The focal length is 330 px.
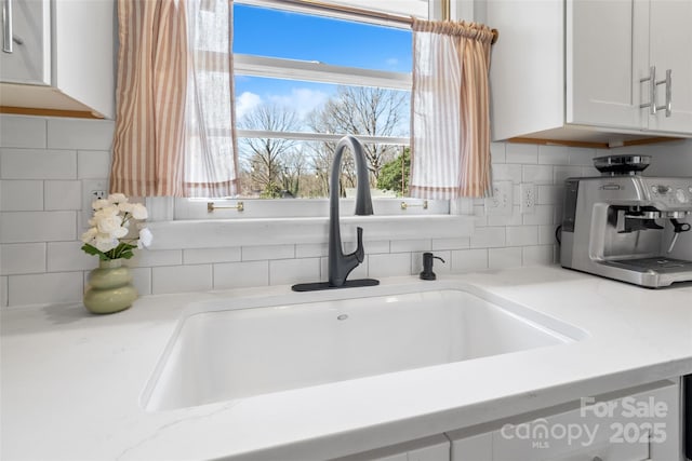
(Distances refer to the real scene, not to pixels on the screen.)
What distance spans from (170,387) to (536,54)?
1.47 m

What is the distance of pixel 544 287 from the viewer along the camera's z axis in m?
1.09

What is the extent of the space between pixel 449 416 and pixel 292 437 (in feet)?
0.70

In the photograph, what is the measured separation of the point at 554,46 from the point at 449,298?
0.92m

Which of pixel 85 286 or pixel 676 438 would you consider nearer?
pixel 676 438

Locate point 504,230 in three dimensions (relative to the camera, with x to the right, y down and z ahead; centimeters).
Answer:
(67, 0, 142)

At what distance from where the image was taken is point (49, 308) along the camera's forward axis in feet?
2.99

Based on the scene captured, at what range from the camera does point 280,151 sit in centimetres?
128

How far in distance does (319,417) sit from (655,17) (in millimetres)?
1683

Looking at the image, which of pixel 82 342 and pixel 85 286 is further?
pixel 85 286

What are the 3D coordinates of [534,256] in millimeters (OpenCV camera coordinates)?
(829, 114, 1470)

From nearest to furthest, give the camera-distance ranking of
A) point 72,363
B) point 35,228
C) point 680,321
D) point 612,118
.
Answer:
point 72,363, point 680,321, point 35,228, point 612,118

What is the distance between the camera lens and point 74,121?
942 millimetres

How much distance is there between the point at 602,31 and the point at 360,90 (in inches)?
33.0

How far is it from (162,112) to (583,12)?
136 cm

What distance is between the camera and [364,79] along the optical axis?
133 centimetres

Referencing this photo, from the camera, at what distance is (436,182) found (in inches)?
50.6

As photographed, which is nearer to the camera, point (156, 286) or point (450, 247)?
point (156, 286)

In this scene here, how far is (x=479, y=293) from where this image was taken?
43.2 inches

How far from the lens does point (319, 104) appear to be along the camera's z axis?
4.32 ft

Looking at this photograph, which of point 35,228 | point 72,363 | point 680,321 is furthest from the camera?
point 35,228

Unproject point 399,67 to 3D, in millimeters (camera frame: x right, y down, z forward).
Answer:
(221, -675, 1383)

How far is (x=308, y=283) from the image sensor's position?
3.74 ft
